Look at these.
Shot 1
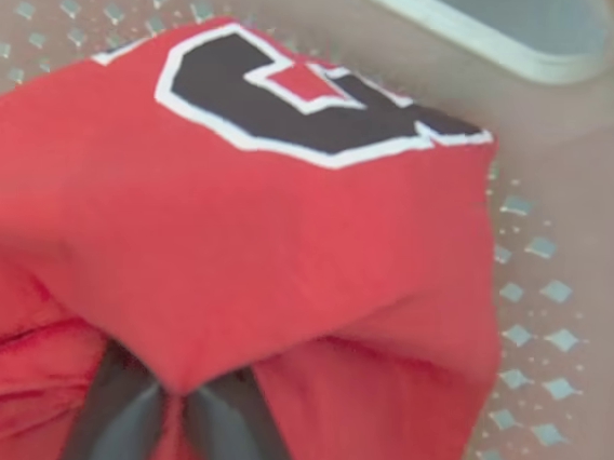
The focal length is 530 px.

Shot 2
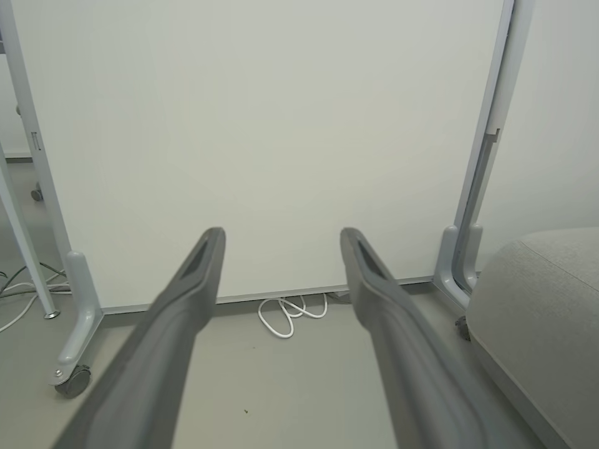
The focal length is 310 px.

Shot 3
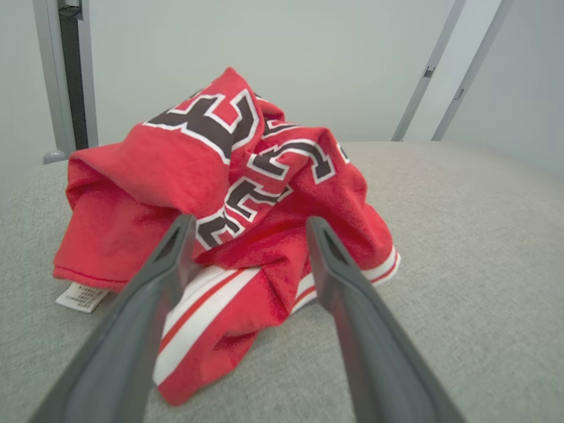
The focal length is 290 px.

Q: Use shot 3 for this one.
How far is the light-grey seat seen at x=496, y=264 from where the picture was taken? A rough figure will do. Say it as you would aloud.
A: Twenty-eight centimetres.
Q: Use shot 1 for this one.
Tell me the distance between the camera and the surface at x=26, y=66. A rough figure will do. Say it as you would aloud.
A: Sixteen centimetres.
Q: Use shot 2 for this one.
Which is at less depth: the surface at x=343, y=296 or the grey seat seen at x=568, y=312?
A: The grey seat seen at x=568, y=312.
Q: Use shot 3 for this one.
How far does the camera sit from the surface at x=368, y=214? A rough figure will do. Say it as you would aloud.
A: Sixteen centimetres.
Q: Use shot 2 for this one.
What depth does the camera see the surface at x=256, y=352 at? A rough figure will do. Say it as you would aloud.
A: Seventy-five centimetres.
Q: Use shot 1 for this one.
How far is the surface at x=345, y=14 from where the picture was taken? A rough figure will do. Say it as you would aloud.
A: Thirteen centimetres.
